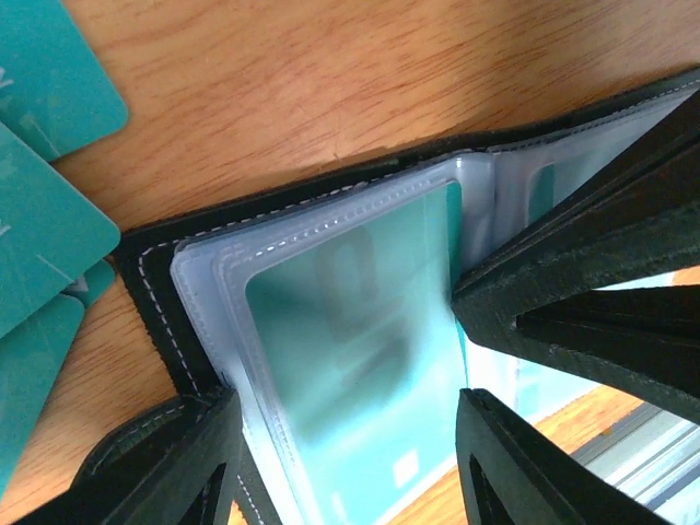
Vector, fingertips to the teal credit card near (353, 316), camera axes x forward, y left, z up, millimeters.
(2, -1, 21)

